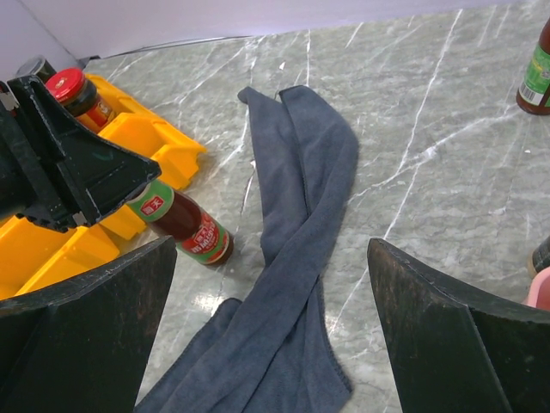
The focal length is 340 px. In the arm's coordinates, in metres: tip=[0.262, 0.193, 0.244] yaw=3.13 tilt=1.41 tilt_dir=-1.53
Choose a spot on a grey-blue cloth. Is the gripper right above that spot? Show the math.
Grey-blue cloth: pixel (260, 357)
Spot straight below the gripper: (351, 334)
Gap right in the picture ≈ -0.089 m
Gap up in the picture ≈ -0.021 m
Picture right, in the arm's axes = (cos(yaw), sin(yaw)) = (cos(3.13), sin(3.13)) = (-1.000, 0.012)
Picture up, in the arm's axes = (-sin(yaw), cos(yaw)) = (-0.012, -1.000)
Move = gap right · picture right + gap up · picture up = -0.089 · (-1.000, 0.012) + (-0.021) · (-0.012, -1.000) = (0.089, 0.020) m
Target = tip + move = (0.262, 0.193) + (0.089, 0.020) = (0.351, 0.213) m
Length of the move = √(0.089² + 0.020²) = 0.091 m
Lined up (within 0.02 m)? 0.091 ≥ 0.02, so no
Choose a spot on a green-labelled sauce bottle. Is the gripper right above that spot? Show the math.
Green-labelled sauce bottle: pixel (168, 211)
Spot straight below the gripper: (351, 334)
Gap right in the picture ≈ -0.144 m
Gap up in the picture ≈ 0.097 m
Picture right, in the arm's axes = (cos(yaw), sin(yaw)) = (cos(3.13), sin(3.13)) = (-1.000, 0.012)
Picture up, in the arm's axes = (-sin(yaw), cos(yaw)) = (-0.012, -1.000)
Move = gap right · picture right + gap up · picture up = -0.144 · (-1.000, 0.012) + 0.097 · (-0.012, -1.000) = (0.143, -0.099) m
Target = tip + move = (0.262, 0.193) + (0.143, -0.099) = (0.405, 0.094) m
Length of the move = √(0.143² + (-0.099)²) = 0.174 m
Lined up (within 0.02 m)? 0.174 ≥ 0.02, so no
